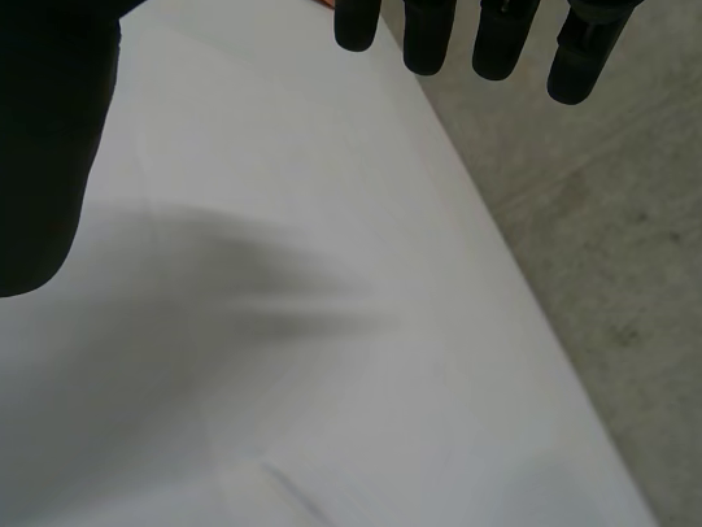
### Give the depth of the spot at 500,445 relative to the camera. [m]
0.365 m

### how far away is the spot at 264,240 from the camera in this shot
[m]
0.274 m

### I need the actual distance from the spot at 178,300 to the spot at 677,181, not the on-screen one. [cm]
58.1 cm

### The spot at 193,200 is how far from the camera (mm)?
248 mm

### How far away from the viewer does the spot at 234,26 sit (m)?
0.375 m

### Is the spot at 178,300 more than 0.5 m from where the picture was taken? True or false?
false

